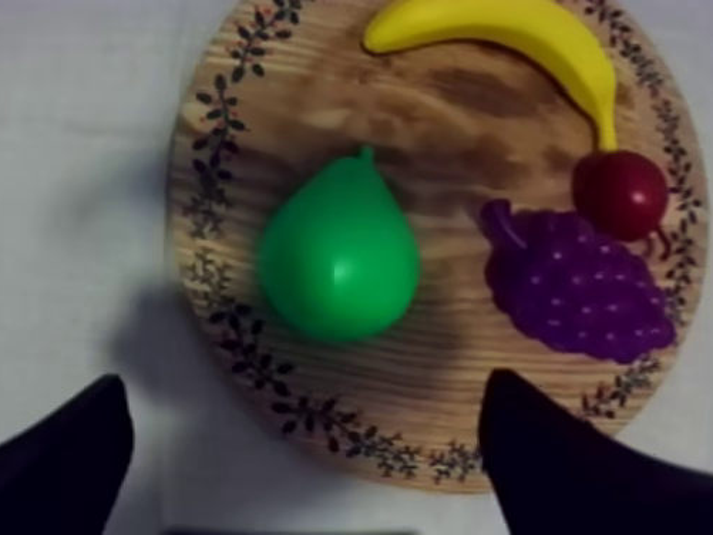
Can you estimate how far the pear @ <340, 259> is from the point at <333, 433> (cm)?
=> 9.1cm
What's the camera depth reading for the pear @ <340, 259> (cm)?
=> 19.8cm
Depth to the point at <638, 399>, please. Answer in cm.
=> 27.3cm
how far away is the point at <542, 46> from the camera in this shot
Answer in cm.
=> 25.0cm
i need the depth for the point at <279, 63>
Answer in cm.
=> 24.6cm
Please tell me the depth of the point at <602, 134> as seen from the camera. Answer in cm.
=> 27.2cm
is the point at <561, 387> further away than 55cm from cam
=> no
